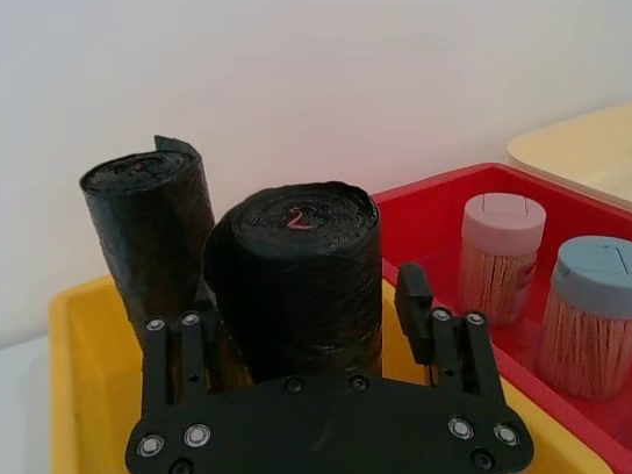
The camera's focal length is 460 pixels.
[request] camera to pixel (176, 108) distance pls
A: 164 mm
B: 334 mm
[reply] B
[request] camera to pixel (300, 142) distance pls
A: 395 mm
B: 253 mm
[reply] A
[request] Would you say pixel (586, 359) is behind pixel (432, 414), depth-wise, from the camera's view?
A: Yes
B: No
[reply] A
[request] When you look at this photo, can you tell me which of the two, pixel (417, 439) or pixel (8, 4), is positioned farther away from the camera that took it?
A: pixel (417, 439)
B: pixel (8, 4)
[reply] B
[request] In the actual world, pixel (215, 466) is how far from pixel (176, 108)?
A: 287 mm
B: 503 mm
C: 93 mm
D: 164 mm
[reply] A
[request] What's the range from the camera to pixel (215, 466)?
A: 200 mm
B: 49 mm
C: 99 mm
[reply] C
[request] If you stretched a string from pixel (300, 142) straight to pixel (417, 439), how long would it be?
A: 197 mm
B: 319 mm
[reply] B
